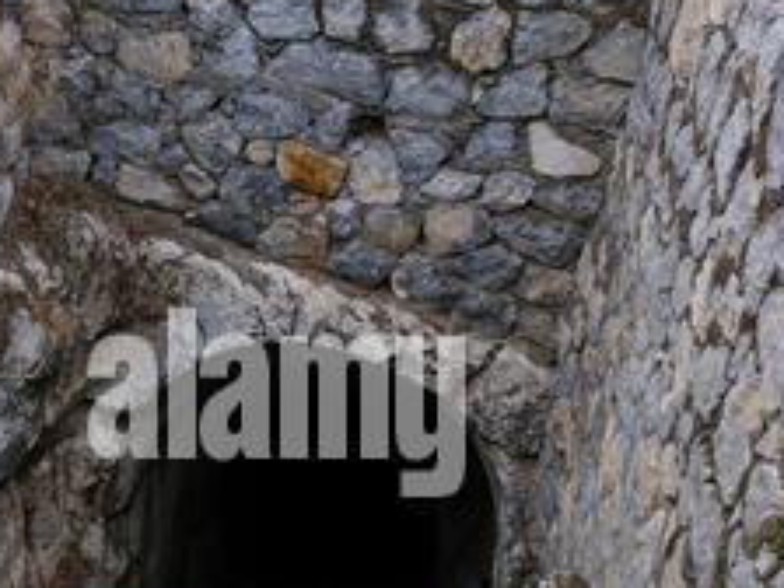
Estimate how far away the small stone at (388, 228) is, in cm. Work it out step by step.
Opposite edges: (364, 229), (420, 229)
Actual size: about 25.6 cm
Size in the image = 420 - 364 = 56 px
Focal length: about 1370 px
Depth = focal length * actual size / size in the image = 1370 * 25.6 / 56 = 626.3 cm
